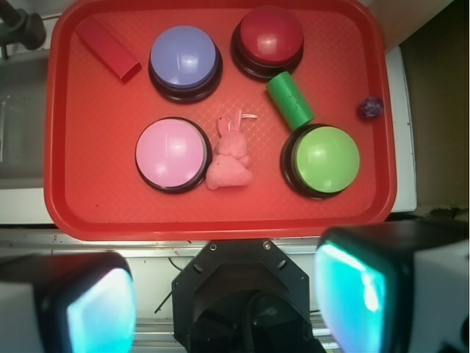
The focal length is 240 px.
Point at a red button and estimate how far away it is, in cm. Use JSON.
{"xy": [269, 37], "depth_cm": 25.0}
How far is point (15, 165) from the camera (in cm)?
27.2
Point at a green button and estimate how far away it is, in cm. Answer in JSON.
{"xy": [324, 157], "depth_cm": 25.1}
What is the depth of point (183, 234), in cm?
26.5
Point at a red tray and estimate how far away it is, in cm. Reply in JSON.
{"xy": [73, 213], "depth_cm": 27.1}
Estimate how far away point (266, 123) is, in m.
0.284
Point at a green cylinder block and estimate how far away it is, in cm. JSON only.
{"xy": [288, 100], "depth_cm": 25.9}
